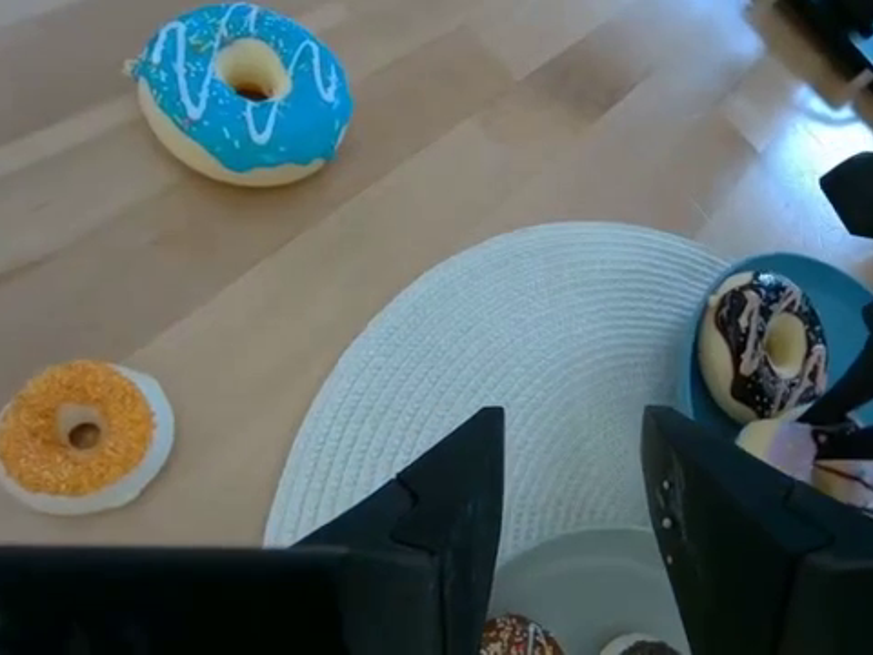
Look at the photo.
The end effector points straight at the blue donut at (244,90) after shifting 130 mm left and 68 mm up.
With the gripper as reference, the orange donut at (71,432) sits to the left.
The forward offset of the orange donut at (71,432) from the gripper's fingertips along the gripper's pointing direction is 70 mm.
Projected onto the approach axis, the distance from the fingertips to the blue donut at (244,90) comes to 178 mm.
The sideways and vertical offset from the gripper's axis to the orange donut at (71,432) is 156 mm left and 39 mm down.
